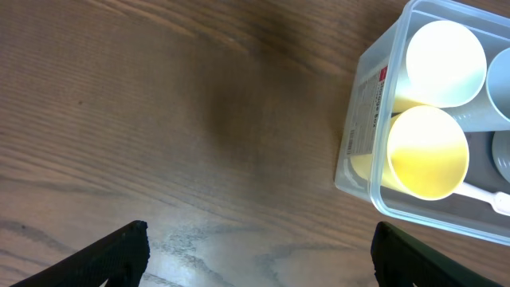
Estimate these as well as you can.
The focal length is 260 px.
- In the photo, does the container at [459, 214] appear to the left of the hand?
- Nope
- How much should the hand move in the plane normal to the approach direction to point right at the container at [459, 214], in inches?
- 9.6 in to the right; 5.5 in down
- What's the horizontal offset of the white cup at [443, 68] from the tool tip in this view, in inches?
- 6.4 in to the right
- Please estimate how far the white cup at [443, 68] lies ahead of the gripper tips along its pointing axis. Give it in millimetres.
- Approx. 159 mm
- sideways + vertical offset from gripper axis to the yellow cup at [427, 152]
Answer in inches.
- 6.3 in to the right; 1.6 in down
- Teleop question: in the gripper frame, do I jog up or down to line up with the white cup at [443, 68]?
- Up
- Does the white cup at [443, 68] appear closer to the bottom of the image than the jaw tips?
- Nope
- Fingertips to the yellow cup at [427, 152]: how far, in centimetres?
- Approx. 21.8 cm
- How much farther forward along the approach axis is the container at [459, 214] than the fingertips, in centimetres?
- Approx. 16.9 cm
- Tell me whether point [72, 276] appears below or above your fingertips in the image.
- Below
